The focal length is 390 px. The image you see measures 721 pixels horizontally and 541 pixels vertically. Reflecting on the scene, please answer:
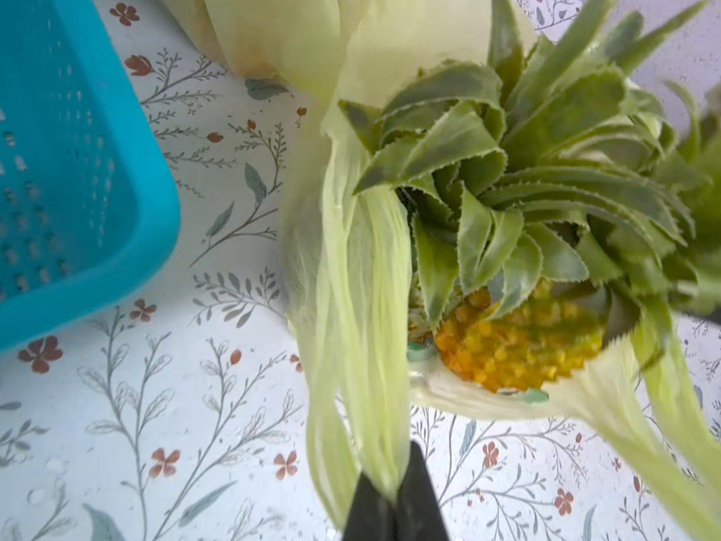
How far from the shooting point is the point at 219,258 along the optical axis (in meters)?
0.252

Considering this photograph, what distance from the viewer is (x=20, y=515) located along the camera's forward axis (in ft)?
0.651

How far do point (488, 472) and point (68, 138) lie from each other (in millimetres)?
309

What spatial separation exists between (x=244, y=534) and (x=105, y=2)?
0.321m

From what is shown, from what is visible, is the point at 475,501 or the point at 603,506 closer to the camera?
the point at 475,501

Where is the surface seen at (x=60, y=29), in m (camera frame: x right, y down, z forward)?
(-0.117, -0.090, 0.162)

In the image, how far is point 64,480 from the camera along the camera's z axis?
0.675 feet

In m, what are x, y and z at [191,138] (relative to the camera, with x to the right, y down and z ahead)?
(-0.110, -0.083, 0.266)

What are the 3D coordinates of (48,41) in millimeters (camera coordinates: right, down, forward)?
(-133, -94, 178)

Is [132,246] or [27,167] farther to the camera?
[27,167]

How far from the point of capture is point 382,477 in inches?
3.19

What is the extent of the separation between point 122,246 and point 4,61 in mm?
190

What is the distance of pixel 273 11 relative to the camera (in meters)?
0.206

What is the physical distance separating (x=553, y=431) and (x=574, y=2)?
567 millimetres

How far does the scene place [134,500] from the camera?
0.212 m

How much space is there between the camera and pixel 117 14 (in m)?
0.271

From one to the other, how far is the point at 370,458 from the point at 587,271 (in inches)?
3.50

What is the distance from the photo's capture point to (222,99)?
0.280m

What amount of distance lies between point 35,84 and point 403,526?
0.874 ft

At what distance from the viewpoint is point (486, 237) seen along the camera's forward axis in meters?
0.113

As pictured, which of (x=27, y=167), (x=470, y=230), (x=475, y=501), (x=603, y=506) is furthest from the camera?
(x=603, y=506)

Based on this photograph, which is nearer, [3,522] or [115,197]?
[115,197]

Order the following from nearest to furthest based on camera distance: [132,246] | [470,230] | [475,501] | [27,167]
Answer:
1. [470,230]
2. [132,246]
3. [27,167]
4. [475,501]
